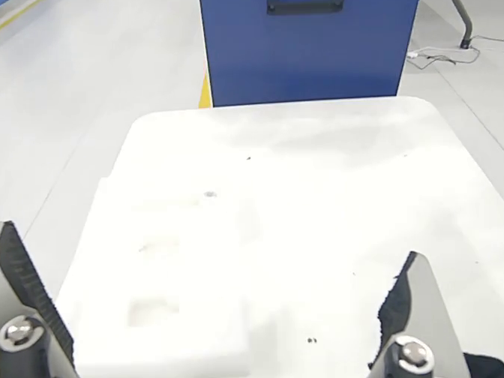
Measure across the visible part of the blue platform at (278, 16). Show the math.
True size ≈ 40.3 cm
Edge pixels: (203, 22), (416, 7)
Size in the image = √((416 - 203)² + (22 - 7)²) = 214 px
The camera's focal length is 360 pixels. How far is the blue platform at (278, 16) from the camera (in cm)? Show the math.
Distance = focal length · true size / size in the image = 360 · 40.3 / 214 = 67.8 cm
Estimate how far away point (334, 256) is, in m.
0.451
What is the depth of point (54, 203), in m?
1.560
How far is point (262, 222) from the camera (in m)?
0.509
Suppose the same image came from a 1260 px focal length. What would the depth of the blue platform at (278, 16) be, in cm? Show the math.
Distance = focal length · true size / size in the image = 1260 · 40.3 / 214 = 237.3 cm
